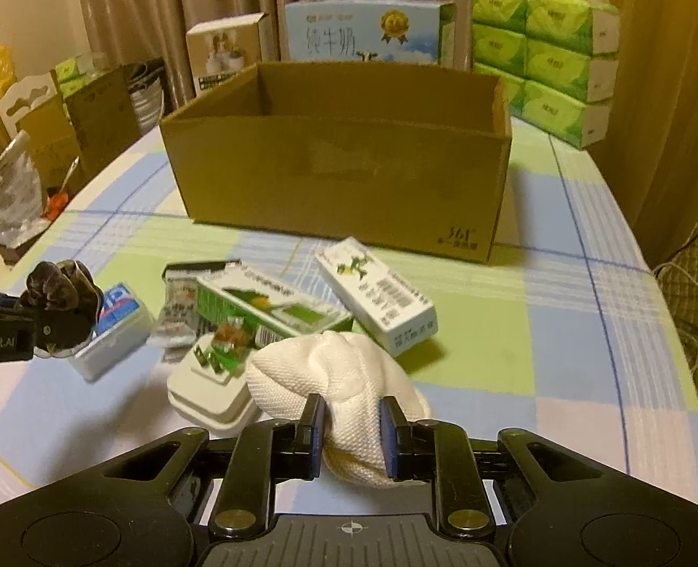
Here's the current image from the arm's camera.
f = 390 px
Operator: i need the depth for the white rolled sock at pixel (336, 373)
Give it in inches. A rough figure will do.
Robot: 5 inches
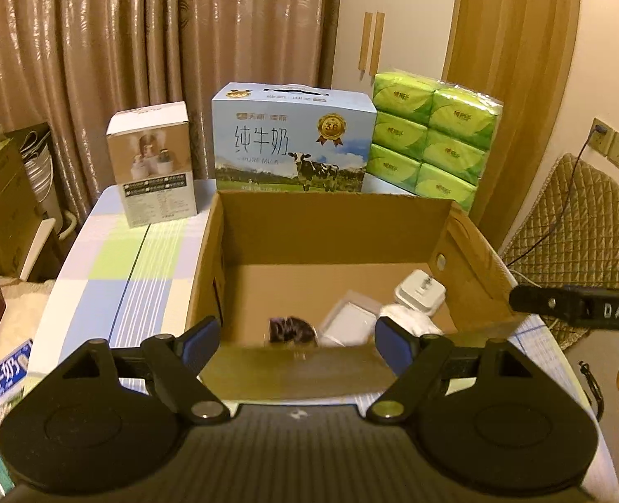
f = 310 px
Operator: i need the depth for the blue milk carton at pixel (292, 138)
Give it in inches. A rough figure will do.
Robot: 19 inches
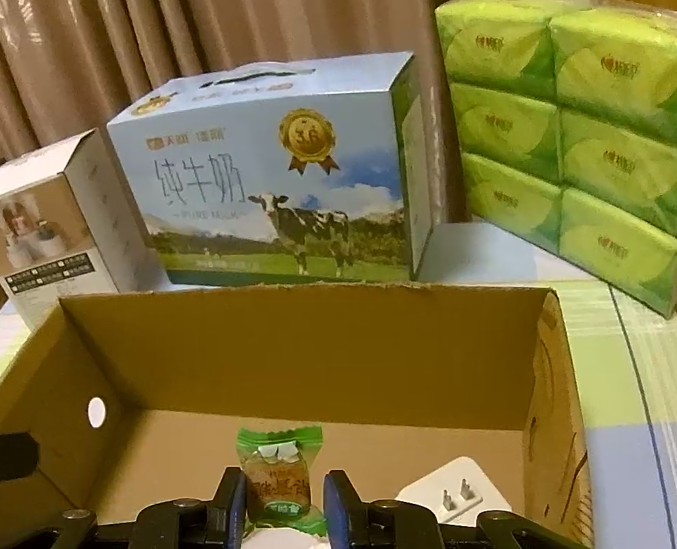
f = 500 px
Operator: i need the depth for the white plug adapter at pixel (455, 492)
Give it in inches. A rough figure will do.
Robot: 11 inches
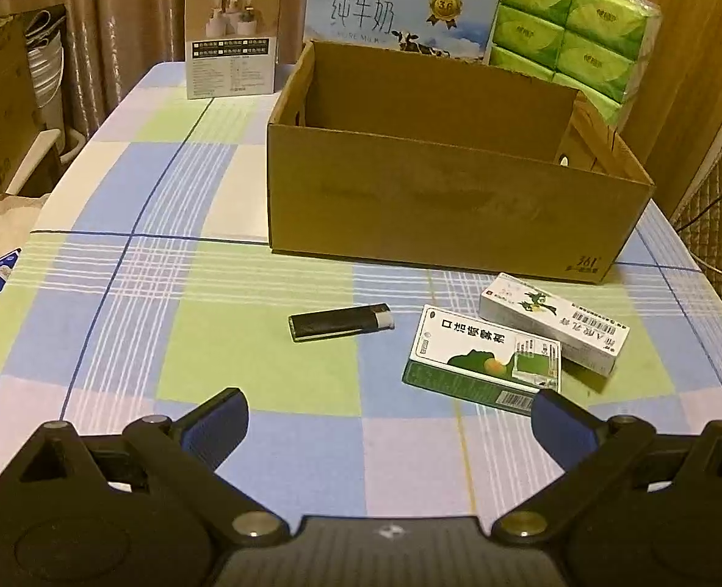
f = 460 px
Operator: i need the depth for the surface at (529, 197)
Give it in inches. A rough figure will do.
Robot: 14 inches
